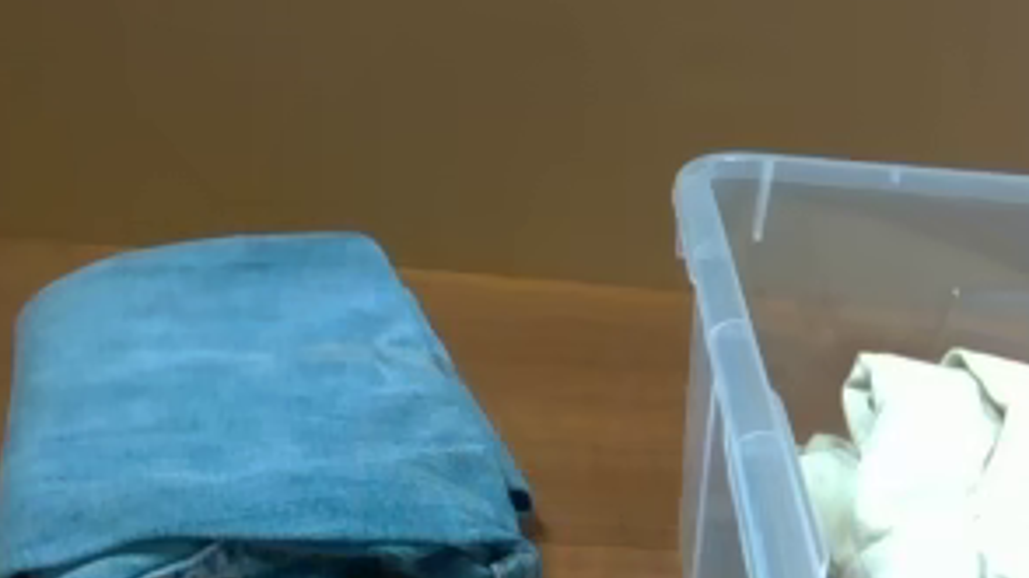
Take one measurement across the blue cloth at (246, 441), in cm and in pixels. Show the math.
Actual size ≈ 16.3 cm
Edges: (0, 469), (480, 416)
Apparent size = √((480 - 0)² + (469 - 416)²) = 483 px
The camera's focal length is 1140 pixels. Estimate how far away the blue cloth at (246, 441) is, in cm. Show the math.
Distance from the camera = focal length × actual size / apparent size = 1140 × 16.3 / 483 = 38.5 cm
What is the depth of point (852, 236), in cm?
37.8
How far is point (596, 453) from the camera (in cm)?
46.8
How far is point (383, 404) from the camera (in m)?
0.408
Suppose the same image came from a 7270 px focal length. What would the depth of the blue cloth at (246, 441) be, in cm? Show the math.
Distance from the camera = focal length × actual size / apparent size = 7270 × 16.3 / 483 = 245.3 cm
